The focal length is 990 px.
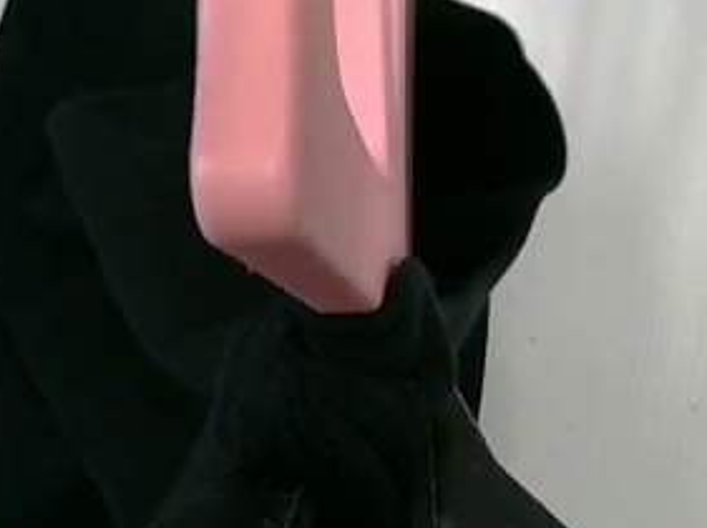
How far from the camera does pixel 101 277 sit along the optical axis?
0.420 metres

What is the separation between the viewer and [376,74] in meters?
0.116

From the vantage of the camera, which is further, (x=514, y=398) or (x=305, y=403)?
(x=514, y=398)

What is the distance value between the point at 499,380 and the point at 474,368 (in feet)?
0.040

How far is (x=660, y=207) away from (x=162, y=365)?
0.224m

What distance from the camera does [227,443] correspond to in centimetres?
11.1

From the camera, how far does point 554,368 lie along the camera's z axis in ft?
1.341

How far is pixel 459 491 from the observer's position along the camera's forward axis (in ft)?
0.321

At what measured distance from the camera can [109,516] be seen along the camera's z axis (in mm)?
391

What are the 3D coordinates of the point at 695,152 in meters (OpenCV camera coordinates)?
(0.153, -0.050, 0.432)

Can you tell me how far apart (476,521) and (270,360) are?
3.1 cm

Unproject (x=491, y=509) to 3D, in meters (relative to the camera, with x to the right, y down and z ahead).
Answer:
(0.013, 0.023, 0.093)

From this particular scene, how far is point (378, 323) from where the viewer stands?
0.352 feet

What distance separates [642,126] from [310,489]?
0.367 metres

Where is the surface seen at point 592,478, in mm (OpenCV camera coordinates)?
(98, 88, 395)

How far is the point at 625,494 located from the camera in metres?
0.393

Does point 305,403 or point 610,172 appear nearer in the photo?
point 305,403

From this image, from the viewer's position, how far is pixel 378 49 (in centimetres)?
11.8

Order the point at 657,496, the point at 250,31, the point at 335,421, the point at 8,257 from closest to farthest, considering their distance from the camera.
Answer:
the point at 250,31 < the point at 335,421 < the point at 657,496 < the point at 8,257

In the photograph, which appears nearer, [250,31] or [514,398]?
[250,31]

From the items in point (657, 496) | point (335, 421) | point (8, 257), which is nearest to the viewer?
point (335, 421)

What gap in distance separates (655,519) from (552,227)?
5.12 inches

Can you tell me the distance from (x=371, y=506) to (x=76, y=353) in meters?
0.330
